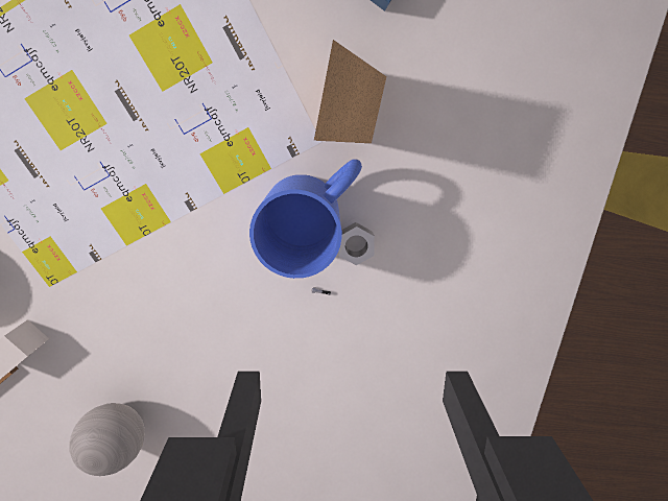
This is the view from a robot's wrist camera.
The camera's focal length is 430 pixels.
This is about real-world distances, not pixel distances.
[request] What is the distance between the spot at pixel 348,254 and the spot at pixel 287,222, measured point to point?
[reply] 63 mm.
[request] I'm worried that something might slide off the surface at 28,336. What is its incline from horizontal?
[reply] 90 degrees.
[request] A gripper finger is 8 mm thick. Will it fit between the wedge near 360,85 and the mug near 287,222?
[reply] Yes.
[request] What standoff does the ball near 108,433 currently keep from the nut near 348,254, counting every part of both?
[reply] 262 mm.
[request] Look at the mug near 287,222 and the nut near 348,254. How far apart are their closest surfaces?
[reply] 5 mm.
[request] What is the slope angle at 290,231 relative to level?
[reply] 0 degrees.
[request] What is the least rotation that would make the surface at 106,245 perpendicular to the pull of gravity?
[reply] 0 degrees.
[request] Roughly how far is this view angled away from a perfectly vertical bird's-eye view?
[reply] 18 degrees.
